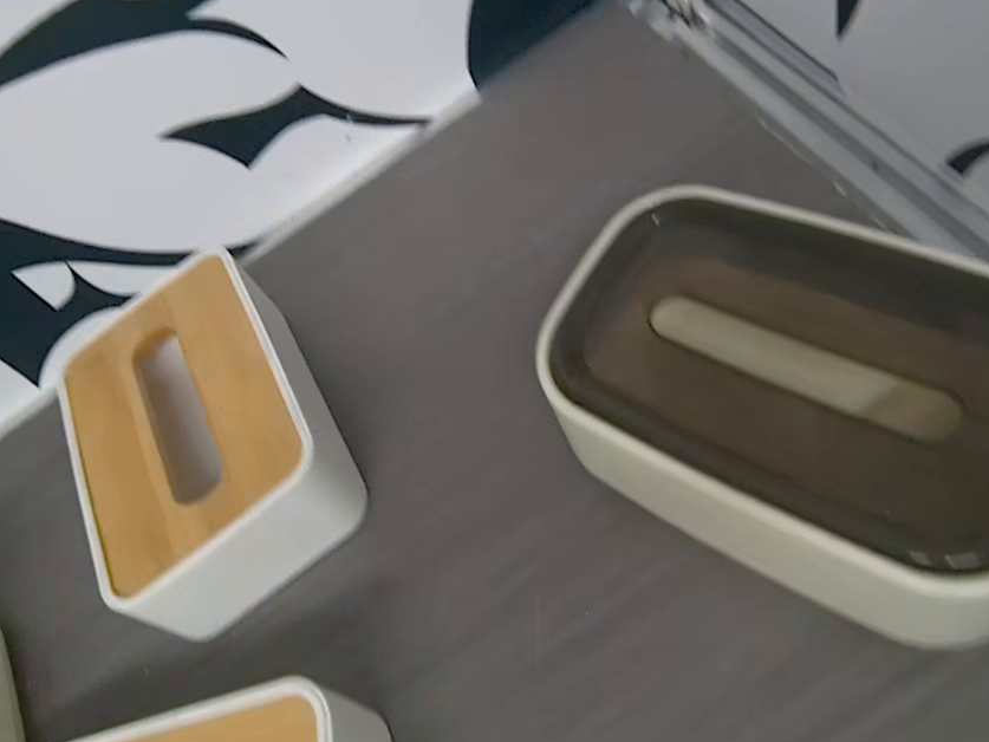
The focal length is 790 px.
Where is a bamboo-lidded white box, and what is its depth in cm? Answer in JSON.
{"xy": [216, 477], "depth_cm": 39.1}
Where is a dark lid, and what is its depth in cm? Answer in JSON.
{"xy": [871, 384], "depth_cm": 28.4}
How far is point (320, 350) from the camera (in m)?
0.49
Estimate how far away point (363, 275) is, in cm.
50.9
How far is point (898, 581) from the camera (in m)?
0.26
